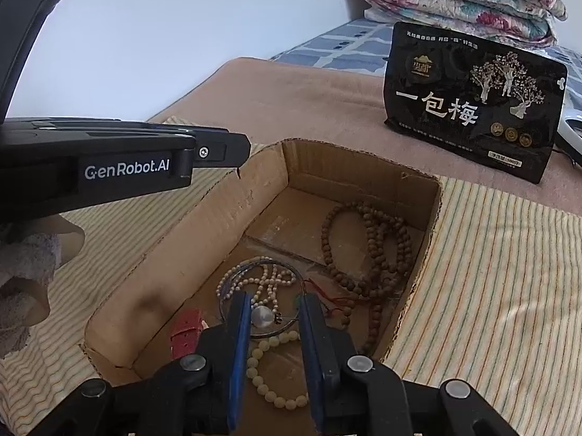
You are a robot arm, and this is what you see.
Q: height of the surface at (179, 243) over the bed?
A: 4.8cm.
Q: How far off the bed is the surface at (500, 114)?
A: 6.3cm.
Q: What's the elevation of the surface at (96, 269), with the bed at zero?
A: 0.0cm.
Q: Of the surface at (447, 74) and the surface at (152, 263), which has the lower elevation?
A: The surface at (152, 263).
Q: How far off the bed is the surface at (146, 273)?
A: 5.1cm.
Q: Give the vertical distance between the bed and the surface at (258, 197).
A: 2.2cm.
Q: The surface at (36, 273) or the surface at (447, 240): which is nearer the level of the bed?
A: The surface at (447, 240).
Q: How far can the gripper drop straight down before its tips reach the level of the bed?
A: 11.5cm.
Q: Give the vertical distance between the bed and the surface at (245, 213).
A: 1.8cm.
